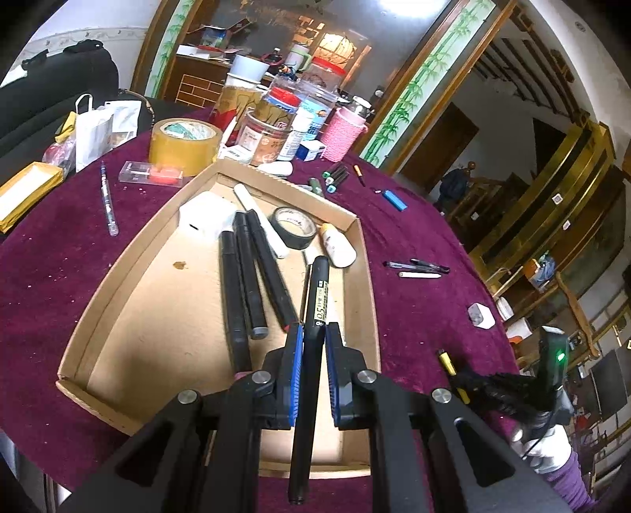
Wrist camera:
The pink cup at (343, 134) lies at roughly 53 centimeters from the camera.
The white marker at (260, 221) lies at roughly 27 centimeters from the camera.
The white box at (207, 215) lies at roughly 22 centimeters from the camera.
The black pen at (316, 300) lies at roughly 13 centimeters from the camera.
The brown tape roll at (183, 146) lies at roughly 25 centimeters from the camera.
The small white bottle at (337, 245) lies at roughly 28 centimeters from the camera.
